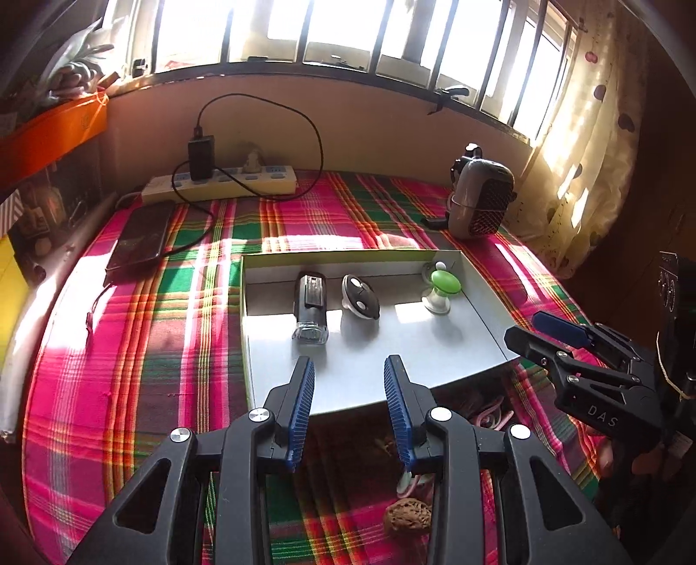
the spot at column 355, row 350 vs the spot at column 483, row 222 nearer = the spot at column 355, row 350
the spot at column 426, row 504 vs the spot at column 257, row 285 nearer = the spot at column 426, row 504
sensor-to-spot at column 472, row 343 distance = 24.4 centimeters
